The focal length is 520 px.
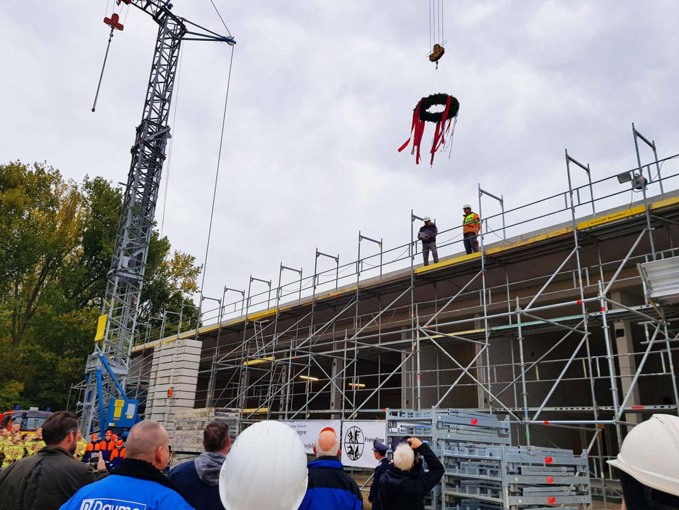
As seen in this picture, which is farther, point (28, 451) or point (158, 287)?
point (158, 287)

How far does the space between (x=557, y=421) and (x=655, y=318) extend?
9.25 ft

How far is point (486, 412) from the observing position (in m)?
12.1

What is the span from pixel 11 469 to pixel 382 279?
1266 cm

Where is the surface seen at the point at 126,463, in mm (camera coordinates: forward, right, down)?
(2500, -1019, 998)

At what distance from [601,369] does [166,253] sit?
34784 mm

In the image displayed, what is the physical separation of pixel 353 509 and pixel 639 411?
8.26m

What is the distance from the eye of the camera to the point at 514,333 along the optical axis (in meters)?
13.6

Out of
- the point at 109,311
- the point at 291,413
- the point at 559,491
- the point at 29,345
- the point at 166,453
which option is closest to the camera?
the point at 166,453

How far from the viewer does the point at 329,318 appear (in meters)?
19.4

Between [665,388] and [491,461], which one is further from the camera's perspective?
[665,388]

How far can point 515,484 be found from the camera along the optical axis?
6730 mm

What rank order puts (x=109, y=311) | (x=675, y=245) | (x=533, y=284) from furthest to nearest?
(x=109, y=311)
(x=533, y=284)
(x=675, y=245)

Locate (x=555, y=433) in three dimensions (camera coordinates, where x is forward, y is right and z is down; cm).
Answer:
(1547, 641, 528)

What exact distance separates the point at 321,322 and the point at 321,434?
1626 cm

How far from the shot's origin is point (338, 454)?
4012 mm

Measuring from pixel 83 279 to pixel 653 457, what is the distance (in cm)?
4187

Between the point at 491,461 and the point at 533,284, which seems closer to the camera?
the point at 491,461

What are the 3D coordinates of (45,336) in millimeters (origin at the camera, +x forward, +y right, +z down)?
(34500, -19408, 5361)

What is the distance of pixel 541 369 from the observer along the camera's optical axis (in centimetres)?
1559

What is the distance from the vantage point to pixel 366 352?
61.3ft

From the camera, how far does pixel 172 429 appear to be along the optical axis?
773 inches

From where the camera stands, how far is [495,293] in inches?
586
